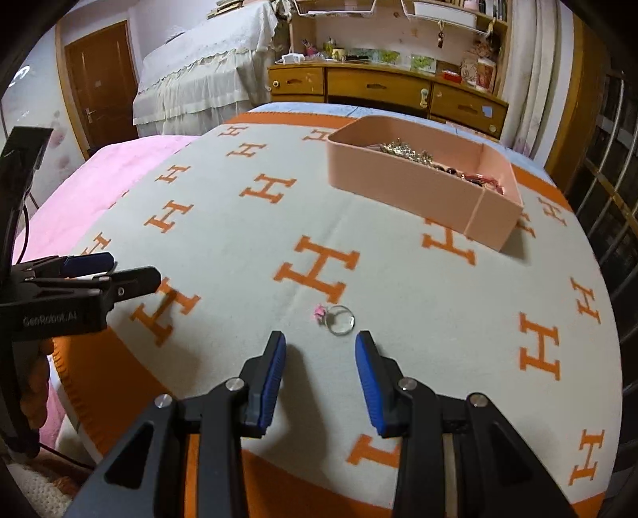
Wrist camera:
line length the pink tray seen at (418, 191) to the wooden dresser seen at (379, 90) ... 102 cm
the pink ornament seen at (337, 318) observed depth ... 14 cm
range to the wooden dresser seen at (379, 90) ... 83 cm
the pink tray seen at (418, 191) z-depth ... 18 cm
estimated depth of the spot at (316, 151) ... 27 cm
closer to camera (the spot at (292, 300) vs the spot at (361, 238)) ... the spot at (292, 300)
camera range to the spot at (155, 260) ... 17 cm
